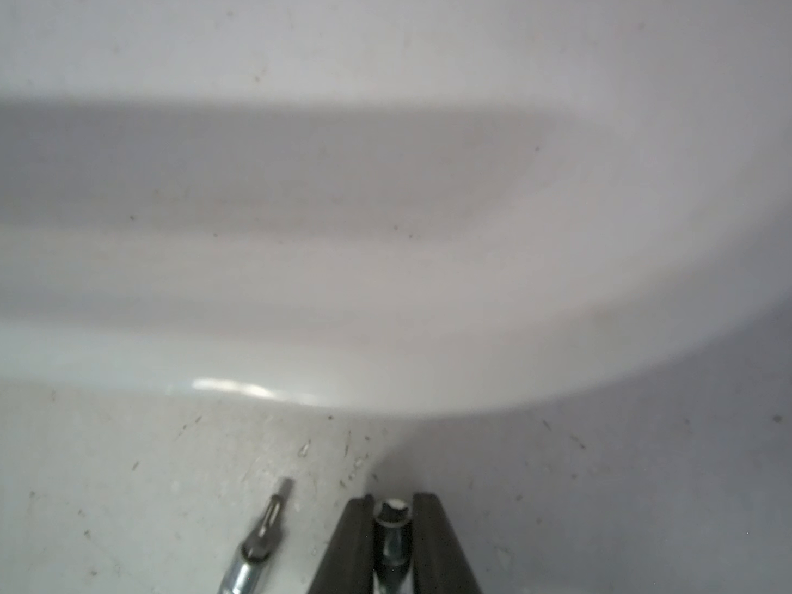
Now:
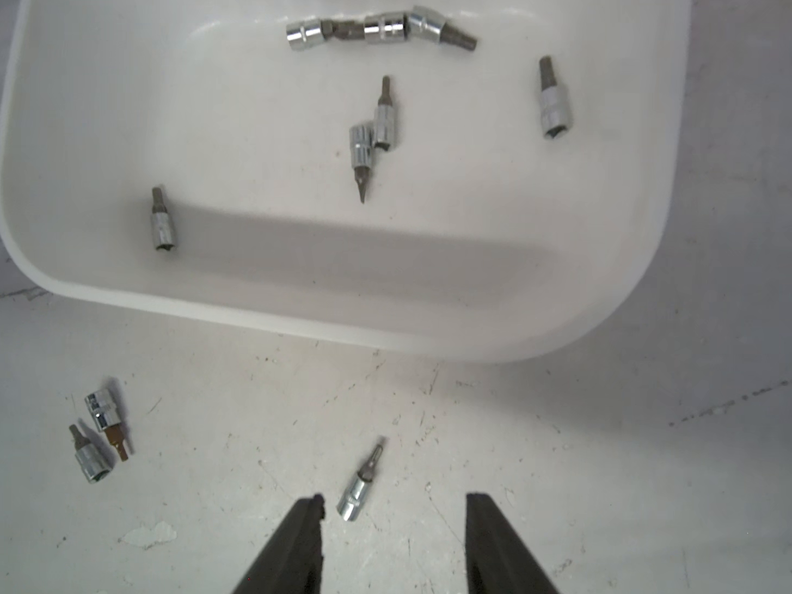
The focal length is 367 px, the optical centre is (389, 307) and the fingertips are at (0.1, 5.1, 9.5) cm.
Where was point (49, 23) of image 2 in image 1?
out of view
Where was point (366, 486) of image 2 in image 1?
[256, 569]
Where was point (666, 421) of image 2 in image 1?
[769, 414]
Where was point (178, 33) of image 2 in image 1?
out of view
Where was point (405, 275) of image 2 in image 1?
[297, 187]
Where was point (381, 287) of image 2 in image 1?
[253, 214]
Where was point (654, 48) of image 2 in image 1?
out of view
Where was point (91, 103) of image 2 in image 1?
out of view
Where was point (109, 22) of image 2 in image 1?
out of view
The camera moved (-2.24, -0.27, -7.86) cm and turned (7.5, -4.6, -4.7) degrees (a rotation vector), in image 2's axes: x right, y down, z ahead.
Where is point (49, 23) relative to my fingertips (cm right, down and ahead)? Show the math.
Match in image 1: out of view, so can't triangulate
Depth ≈ 15.8 cm
Right of the camera ≈ -14.7 cm
Down from the camera ≈ -11.5 cm
Offset = (right, down, depth) − fingertips = (-14.7, -11.5, 15.8) − (0.1, 5.1, 9.5) = (-14.8, -16.6, 6.3) cm
If I closed now, would that point be between the fingertips? no
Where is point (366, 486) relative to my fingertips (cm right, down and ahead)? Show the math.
Match in image 1: (256, 569)
Lens distortion: small
Corrected for the turn = (256, 569) rotated by (-7.5, 4.6, 4.7) degrees = (252, 628)
Shift in y = 628 − 486 = 142 px
Pixels from centre = 628 − 307 = 321 px
Depth = (focal length × move down − pixels from centre × move ahead) ÷ shift = (367 × (-0.27) − 321 × (-7.86)) ÷ 142 = (-99.09 − (-2523.06)) ÷ 142 = 2423.97 ÷ 142 = 17.1 cm
Right of the camera ≈ -1.1 cm
Down from the camera ≈ 7.7 cm
Offset = (right, down, depth) − fingertips = (-1.1, 7.7, 17.1) − (0.1, 5.1, 9.5) = (-1.2, 2.6, 7.6) cm
If I closed now, would that point be between the fingertips? no
